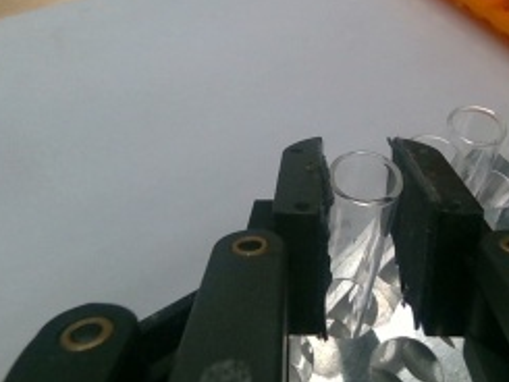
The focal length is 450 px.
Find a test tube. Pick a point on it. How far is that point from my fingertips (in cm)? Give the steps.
Where the fingertips would meet: pixel (351, 178), depth ≈ 11.2 cm
Test tube: pixel (364, 175), depth ≈ 9.7 cm
Forward = object depth - fingertip depth = 9.7 - 11.2 = -1.5 cm
Right of the fingertips ≈ 0.2 cm
Down from the fingertips ≈ -0.1 cm
Distance = √(forward² + right² + down²) = √((-1.5)² + 0.2² + (-0.1)²) = 1.5 cm
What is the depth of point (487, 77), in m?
0.31
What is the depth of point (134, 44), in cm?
30.5
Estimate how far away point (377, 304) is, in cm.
10.8
